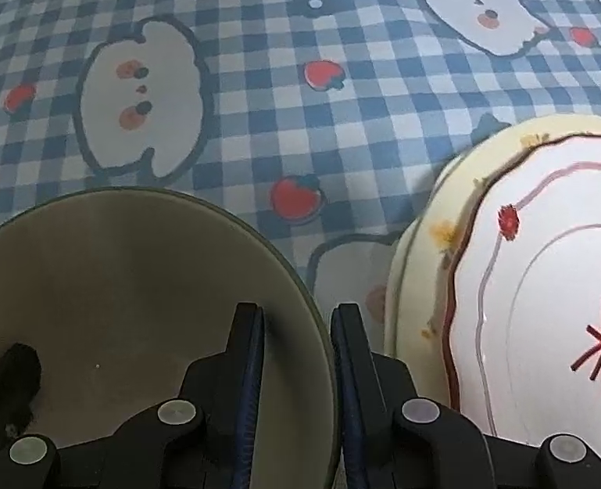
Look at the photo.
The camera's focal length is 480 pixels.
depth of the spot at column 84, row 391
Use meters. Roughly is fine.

About 0.15m

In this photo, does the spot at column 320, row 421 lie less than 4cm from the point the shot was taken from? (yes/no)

No

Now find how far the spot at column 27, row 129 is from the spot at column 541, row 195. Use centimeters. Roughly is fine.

About 27cm

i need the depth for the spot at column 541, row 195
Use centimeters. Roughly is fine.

About 17cm

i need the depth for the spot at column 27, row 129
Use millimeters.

About 241mm

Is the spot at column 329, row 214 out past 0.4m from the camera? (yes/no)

No

